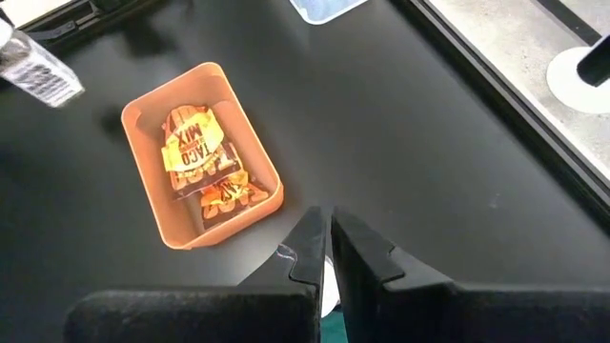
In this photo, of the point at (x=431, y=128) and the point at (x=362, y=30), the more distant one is the point at (x=362, y=30).
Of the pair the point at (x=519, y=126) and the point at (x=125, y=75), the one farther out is the point at (x=125, y=75).
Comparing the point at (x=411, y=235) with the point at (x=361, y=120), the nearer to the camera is the point at (x=411, y=235).
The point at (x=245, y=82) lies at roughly 42.3 cm from the camera.
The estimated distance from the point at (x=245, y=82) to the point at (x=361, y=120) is 16.7 cm.
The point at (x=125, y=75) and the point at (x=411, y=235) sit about 45.1 cm from each other.
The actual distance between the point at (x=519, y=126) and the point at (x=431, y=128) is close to 9.6 cm.
